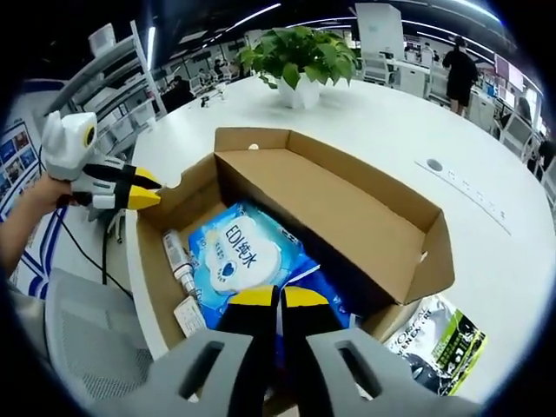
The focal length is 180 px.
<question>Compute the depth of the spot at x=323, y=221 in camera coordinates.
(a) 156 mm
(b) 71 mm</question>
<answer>a</answer>
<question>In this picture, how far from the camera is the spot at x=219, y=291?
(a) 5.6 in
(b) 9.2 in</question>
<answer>a</answer>
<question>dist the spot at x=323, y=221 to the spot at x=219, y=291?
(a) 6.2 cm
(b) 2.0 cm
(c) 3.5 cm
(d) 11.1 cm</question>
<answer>d</answer>
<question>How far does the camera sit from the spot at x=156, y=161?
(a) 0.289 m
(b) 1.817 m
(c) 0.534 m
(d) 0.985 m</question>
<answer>c</answer>
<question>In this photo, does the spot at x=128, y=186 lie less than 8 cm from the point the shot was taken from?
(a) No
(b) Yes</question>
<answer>a</answer>
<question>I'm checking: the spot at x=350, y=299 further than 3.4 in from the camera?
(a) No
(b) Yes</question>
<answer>b</answer>
